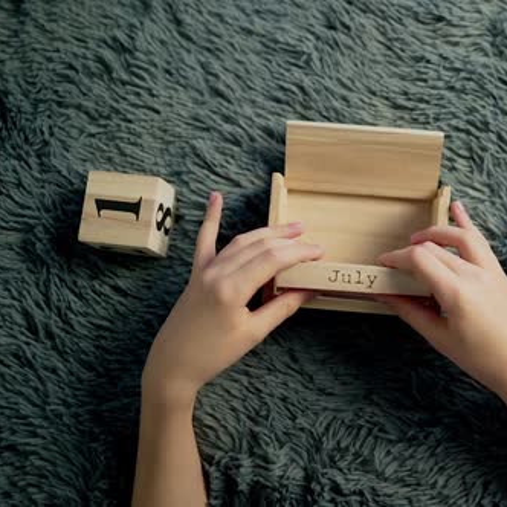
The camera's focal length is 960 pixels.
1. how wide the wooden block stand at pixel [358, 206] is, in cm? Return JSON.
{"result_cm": 13.1}
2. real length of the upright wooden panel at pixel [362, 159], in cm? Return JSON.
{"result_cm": 10.7}
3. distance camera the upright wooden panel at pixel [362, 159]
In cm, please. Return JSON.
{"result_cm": 66.6}
